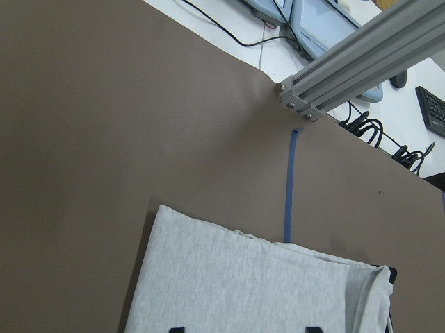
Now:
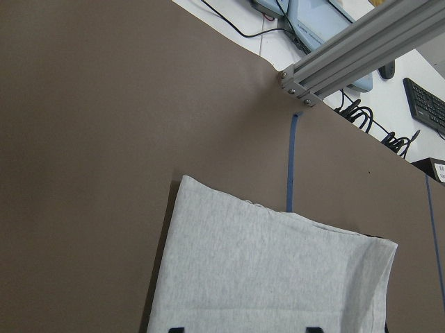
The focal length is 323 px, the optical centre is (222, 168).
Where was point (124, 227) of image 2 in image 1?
[84, 270]
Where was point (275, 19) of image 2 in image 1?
[277, 27]
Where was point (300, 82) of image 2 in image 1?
[299, 96]
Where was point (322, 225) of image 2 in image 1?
[326, 256]
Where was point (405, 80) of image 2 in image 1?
[417, 88]
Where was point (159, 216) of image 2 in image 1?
[129, 255]
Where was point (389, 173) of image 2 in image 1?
[401, 192]
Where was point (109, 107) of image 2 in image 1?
[74, 128]
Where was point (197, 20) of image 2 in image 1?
[183, 29]
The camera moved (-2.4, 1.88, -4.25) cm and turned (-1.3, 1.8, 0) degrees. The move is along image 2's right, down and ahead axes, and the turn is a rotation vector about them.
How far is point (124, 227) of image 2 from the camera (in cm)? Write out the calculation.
Match in image 1: (84, 270)
Lens distortion: small
With the camera's turn undone = (84, 270) rotated by (1.3, -1.8, 0) degrees = (73, 263)
Disparity in x = 73 − 124 = -51 px
Pixels from centre = 73 − 222 = -149 px
Depth = (focal length × move right − pixels from centre × move ahead) ÷ disparity = (323 × (-2.4) − (-149) × (-4.25)) ÷ (-51) = (-775.2 − 633.25) ÷ (-51) = -1408.45 ÷ (-51) = 27.6 cm
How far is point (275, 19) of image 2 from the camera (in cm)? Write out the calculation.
Match in image 1: (277, 27)
Lens distortion: small
With the camera's turn undone = (277, 27) rotated by (1.3, -1.8, 0) degrees = (267, 19)
Disparity in x = 267 − 275 = -8 px, too small to triangulate
Depth by eye ≈ 70.5 cm
